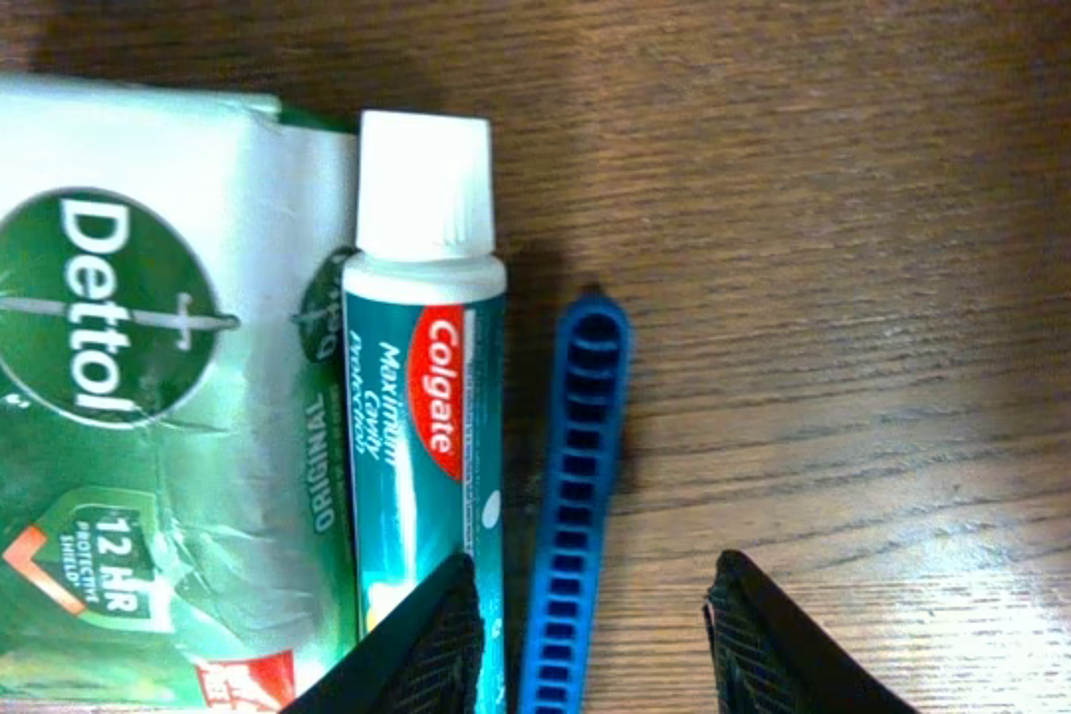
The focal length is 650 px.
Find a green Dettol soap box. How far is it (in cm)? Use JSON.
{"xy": [159, 576], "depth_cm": 8.4}
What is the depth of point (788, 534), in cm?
11.5
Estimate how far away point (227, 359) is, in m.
0.078
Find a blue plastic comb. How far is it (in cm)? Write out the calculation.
Position in the image: (595, 338)
Edges: (545, 503), (608, 509)
Apparent size = √((608 - 545)² + (509 - 503)²) = 63 px
Actual size ≈ 1.0 cm
Distance from the camera = focal length · actual size / apparent size = 650 · 1.0 / 63 = 10.3 cm
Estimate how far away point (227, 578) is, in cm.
8.6
